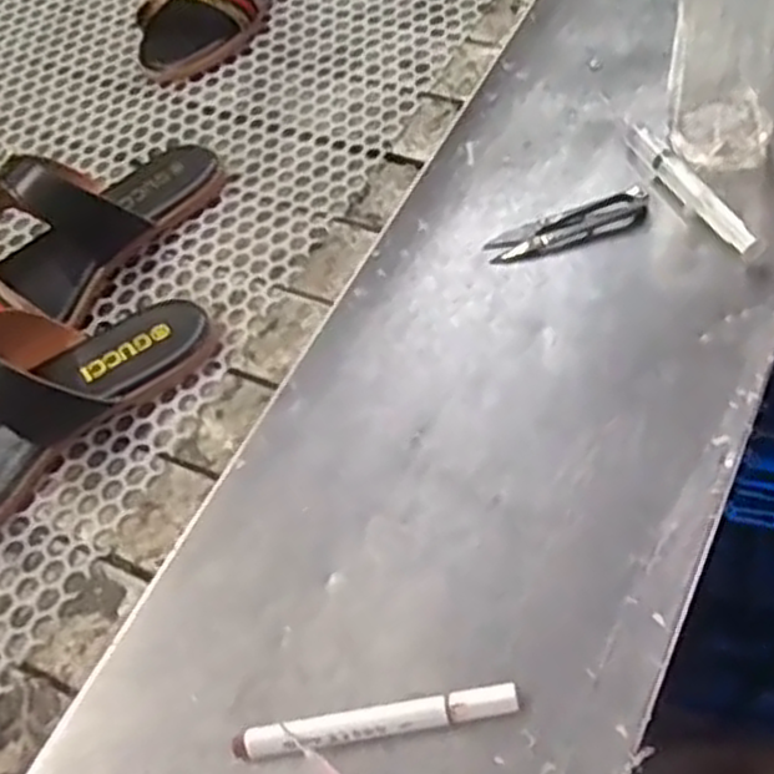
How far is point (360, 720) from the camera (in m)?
0.399
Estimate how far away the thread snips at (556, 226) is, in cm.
54.8
